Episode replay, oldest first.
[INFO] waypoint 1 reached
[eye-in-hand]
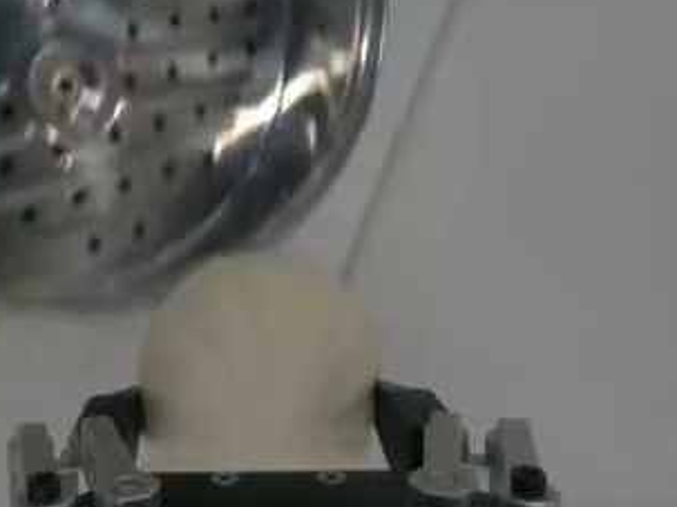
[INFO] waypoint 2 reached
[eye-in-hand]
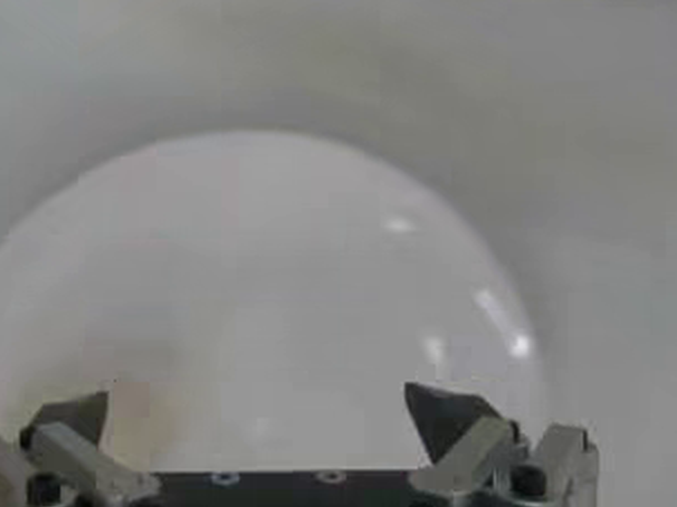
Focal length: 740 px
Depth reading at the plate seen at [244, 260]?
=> 35.7 cm
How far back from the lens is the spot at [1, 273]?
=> 30.1 cm
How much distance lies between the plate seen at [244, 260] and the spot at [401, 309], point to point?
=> 8.6 cm
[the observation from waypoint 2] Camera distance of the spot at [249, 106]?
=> 36.1 cm
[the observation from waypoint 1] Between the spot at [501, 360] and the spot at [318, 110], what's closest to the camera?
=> The spot at [318, 110]
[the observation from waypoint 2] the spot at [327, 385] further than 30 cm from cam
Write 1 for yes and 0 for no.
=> 1
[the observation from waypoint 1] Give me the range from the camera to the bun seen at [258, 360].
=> 22.5 cm
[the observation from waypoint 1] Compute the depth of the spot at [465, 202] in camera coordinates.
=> 56.6 cm
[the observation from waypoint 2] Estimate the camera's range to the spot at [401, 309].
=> 38.6 cm
